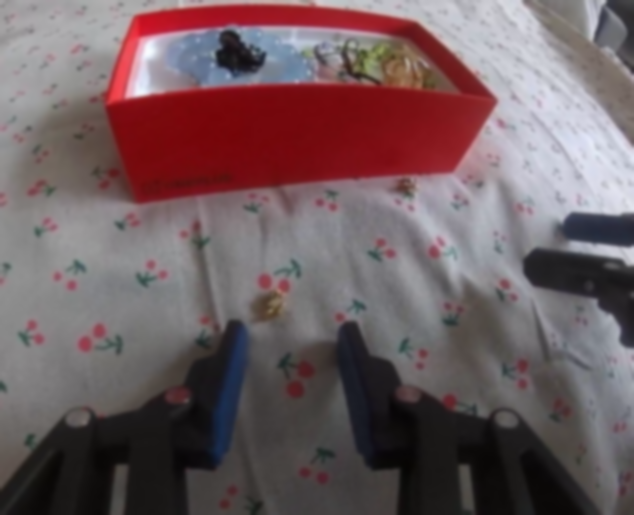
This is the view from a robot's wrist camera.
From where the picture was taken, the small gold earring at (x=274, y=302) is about 12.7 centimetres away.
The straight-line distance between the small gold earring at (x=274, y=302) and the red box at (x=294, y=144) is 6.5 centimetres.
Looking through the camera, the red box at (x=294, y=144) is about 13.5 centimetres away.
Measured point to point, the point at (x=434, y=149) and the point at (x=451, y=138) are 1.1 centimetres apart.
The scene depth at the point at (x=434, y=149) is 16.2 centimetres.
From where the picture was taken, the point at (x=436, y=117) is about 14.2 centimetres away.
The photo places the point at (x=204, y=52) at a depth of 13.2 centimetres.
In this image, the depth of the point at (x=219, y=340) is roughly 11.6 centimetres.
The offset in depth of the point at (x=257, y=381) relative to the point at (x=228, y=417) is 3.2 centimetres.
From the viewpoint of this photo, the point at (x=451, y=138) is 15.8 centimetres away.
